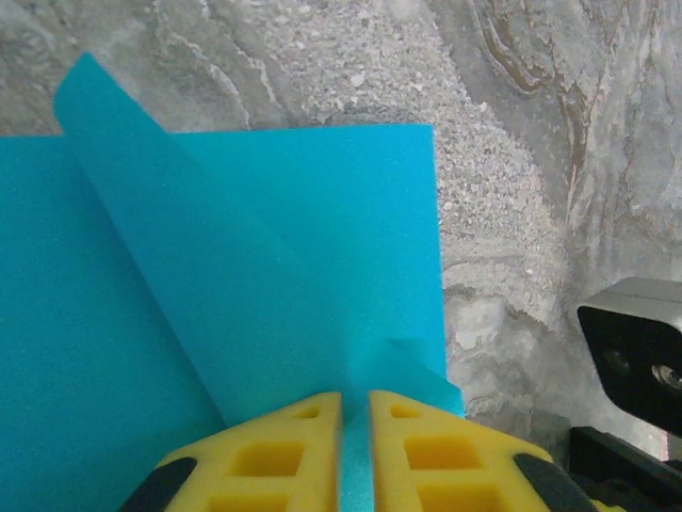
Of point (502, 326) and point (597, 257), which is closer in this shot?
point (502, 326)

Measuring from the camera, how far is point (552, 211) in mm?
150

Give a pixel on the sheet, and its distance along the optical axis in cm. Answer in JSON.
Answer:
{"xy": [268, 268], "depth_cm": 7.7}

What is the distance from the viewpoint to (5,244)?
5.9 cm

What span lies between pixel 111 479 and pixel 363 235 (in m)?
0.07

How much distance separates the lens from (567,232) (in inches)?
6.24

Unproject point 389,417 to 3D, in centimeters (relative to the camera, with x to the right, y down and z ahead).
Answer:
(0.8, 2.9, 7.6)

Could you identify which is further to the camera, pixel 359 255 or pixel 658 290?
pixel 658 290

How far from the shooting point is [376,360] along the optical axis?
0.315 ft

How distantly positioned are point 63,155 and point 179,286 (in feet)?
0.09

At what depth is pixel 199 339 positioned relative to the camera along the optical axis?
74 mm

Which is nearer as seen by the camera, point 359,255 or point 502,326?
point 359,255

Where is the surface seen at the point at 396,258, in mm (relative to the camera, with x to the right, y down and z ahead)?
(12, 0, 100)

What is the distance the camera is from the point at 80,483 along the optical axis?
0.07 m

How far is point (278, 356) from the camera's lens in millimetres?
81

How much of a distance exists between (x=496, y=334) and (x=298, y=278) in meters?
0.08

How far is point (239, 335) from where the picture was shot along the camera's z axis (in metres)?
0.08

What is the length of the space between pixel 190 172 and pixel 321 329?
39 mm
